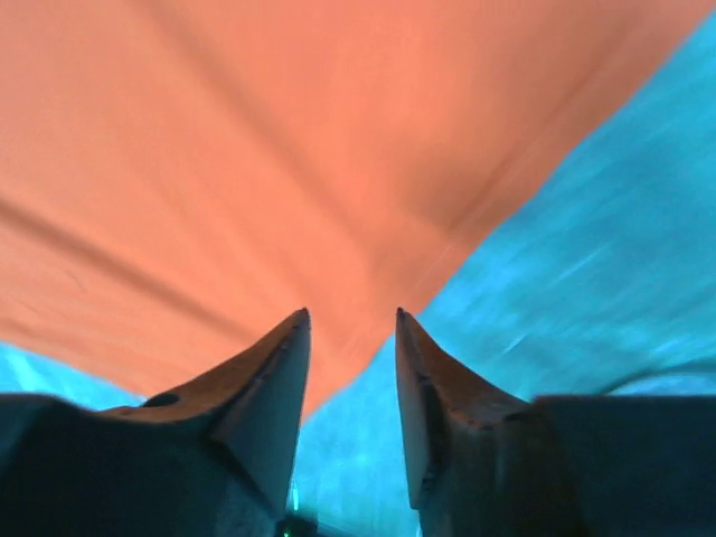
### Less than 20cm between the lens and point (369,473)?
no

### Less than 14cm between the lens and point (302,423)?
no

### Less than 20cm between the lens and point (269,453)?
yes

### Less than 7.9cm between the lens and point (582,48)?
no

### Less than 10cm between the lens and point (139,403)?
no

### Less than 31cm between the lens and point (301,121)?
yes

